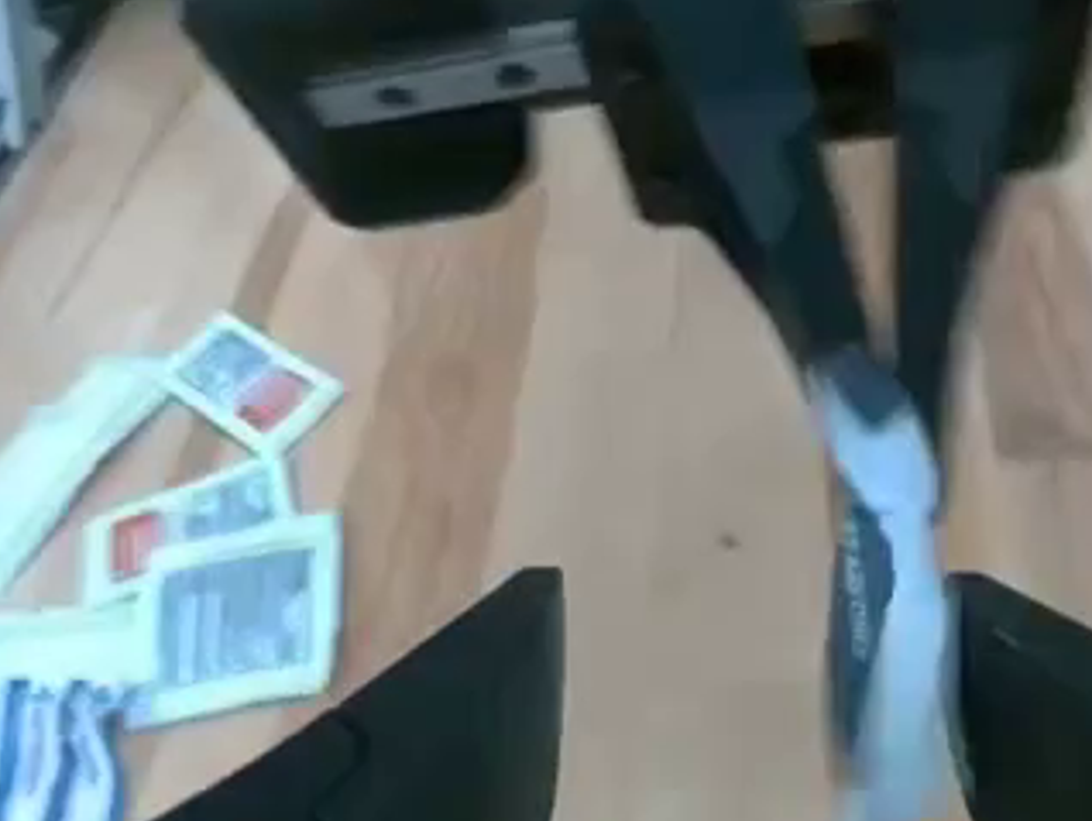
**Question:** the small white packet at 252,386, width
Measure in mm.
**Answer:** 30 millimetres.

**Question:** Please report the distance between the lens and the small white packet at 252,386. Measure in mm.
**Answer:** 339 millimetres.

